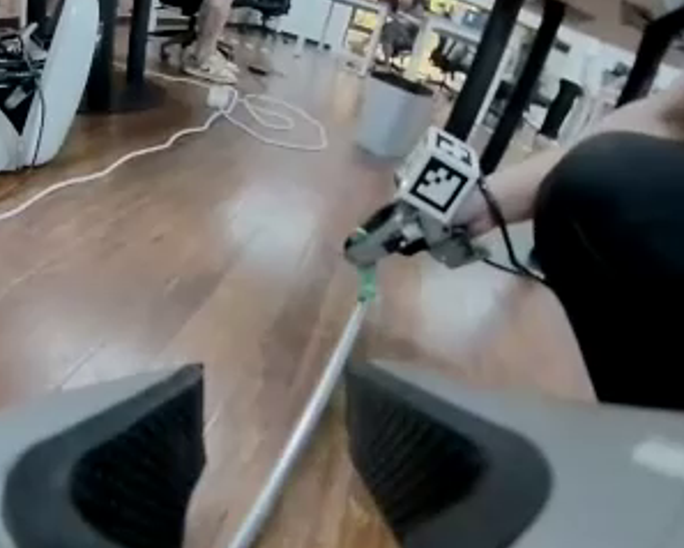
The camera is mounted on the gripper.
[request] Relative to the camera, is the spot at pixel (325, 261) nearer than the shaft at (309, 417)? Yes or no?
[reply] No.
